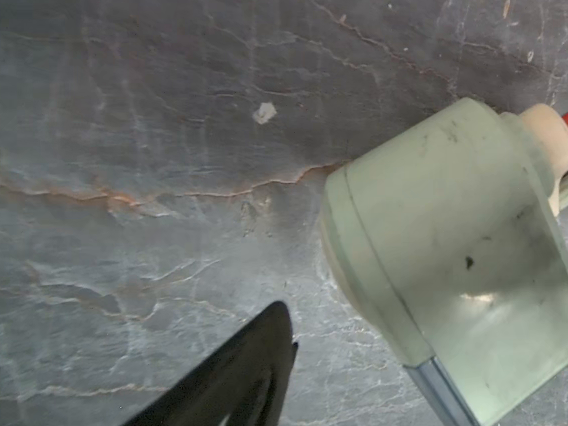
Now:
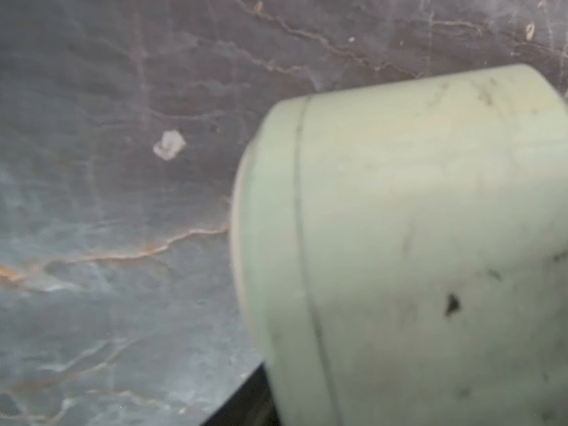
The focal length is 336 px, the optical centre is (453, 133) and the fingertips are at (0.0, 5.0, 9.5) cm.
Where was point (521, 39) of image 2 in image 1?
[523, 61]
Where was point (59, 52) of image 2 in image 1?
[194, 36]
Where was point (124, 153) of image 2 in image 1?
[230, 115]
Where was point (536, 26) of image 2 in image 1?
[535, 53]
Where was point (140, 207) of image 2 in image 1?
[236, 158]
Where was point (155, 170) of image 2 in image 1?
[251, 131]
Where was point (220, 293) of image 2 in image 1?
[286, 230]
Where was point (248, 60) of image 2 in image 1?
[330, 56]
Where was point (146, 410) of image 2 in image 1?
[217, 317]
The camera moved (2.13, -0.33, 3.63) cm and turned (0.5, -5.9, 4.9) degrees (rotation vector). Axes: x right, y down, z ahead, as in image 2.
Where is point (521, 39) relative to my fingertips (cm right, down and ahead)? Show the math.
Same point in image 1: (523, 61)
Lens distortion: small
Corrected for the turn = (523, 61) rotated by (-0.5, 5.9, -4.9) degrees = (553, 55)
Shift in x = 553 - 521 = 32 px
Pixels from centre = 553 - 453 = 100 px
Depth = (focal length * move right - pixels from centre * move ahead) / shift = (336 * 2.13 - 100 * 3.63) / 32 = (715.68 - 363) / 32 = 352.68 / 32 = 11.0 cm
Right of the camera ~ 2.2 cm
Down from the camera ~ -2.9 cm
Offset = (right, down, depth) - fingertips = (2.2, -2.9, 11.0) - (0.0, 5.0, 9.5) = (2.2, -7.9, 1.5) cm
Between the fingers? no
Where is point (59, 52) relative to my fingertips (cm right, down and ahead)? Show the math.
Same point in image 1: (194, 36)
Lens distortion: small
Corrected for the turn = (194, 36) rotated by (-0.5, 5.9, -4.9) degrees = (239, 65)
Shift in x = 239 - 59 = 180 px
Pixels from centre = 239 - 453 = -214 px
Depth = (focal length * move right - pixels from centre * move ahead) / shift = (336 * 2.13 - (-214) * 3.63) / 180 = (715.68 - (-776.82)) / 180 = 1492.5 / 180 = 8.3 cm
Right of the camera = (x - centre x) * depth / focal length = (59 - 453) * 8.3 / 336 = -9.7 cm
Down from the camera = (y - centre y) * depth / focal length = (52 - 133) * 8.3 / 336 = -2.0 cm
Offset = (right, down, depth) - fingertips = (-9.7, -2.0, 8.3) - (0.0, 5.0, 9.5) = (-9.7, -7.0, -1.2) cm
Between the fingers? no
